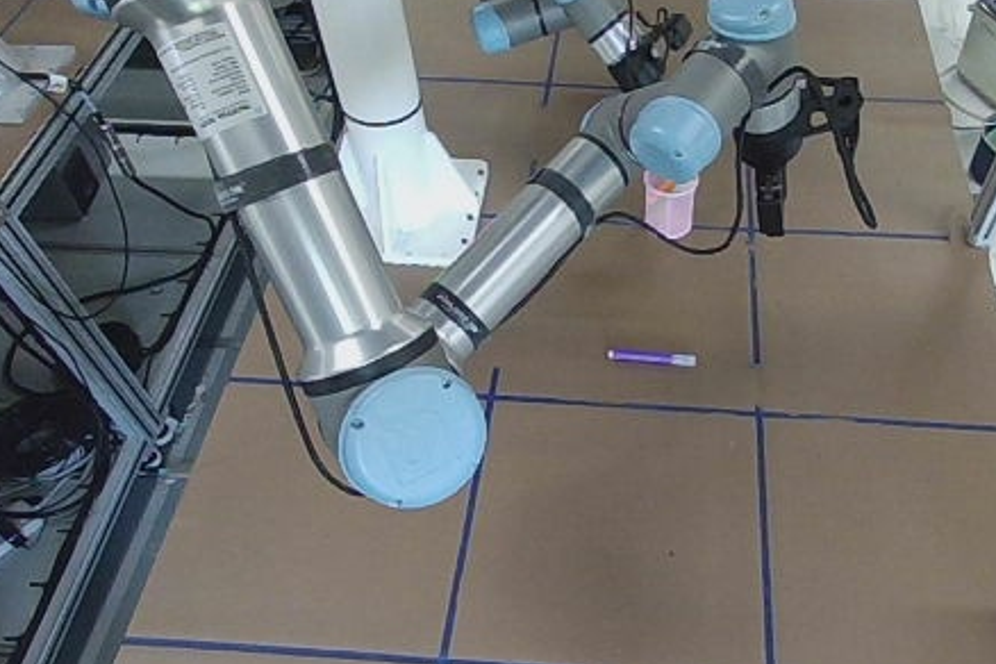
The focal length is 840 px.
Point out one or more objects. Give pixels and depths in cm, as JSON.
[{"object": "pink mesh pen holder", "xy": [669, 208], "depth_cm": 141.9}]
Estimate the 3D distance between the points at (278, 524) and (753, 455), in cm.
66.1
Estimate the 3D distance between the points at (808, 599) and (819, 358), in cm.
40.7
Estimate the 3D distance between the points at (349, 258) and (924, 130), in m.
1.37
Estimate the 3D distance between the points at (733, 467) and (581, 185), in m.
0.50
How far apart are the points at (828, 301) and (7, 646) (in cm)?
181.0
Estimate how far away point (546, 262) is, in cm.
85.3
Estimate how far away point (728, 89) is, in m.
0.75
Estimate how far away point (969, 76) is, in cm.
186.6
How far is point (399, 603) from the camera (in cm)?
106.4
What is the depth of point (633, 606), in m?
1.06
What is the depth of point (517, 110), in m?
1.66
